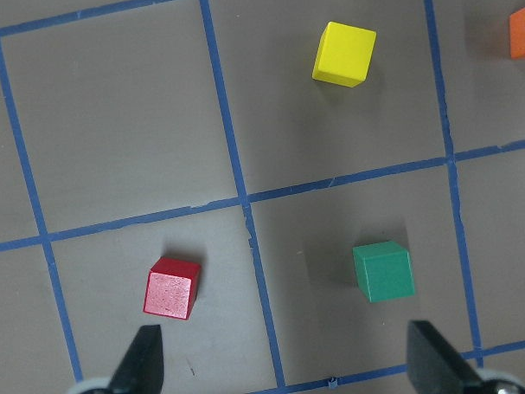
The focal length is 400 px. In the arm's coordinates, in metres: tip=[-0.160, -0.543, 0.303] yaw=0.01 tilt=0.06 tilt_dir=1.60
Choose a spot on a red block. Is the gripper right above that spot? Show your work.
Red block: at (172, 286)
Spot straight below the gripper: (263, 224)
Error right in the image: about -0.098 m
Error up in the image: about -0.057 m
Image right, in the arm's axes = (cos(yaw), sin(yaw)) = (cos(0.01), sin(0.01)) = (1.000, 0.010)
Image up, in the arm's axes = (-sin(yaw), cos(yaw)) = (-0.010, 1.000)
Move = error right * image right + error up * image up = -0.098 * (1.000, 0.010) + (-0.057) * (-0.010, 1.000) = (-0.097, -0.058) m
New position = tip + move = (-0.160, -0.543) + (-0.097, -0.058) = (-0.257, -0.601) m
Distance to move = sqrt((-0.097)^2 + (-0.058)^2) = 0.113 m
Lined up (within 0.02 m)? 0.113 >= 0.02, so no
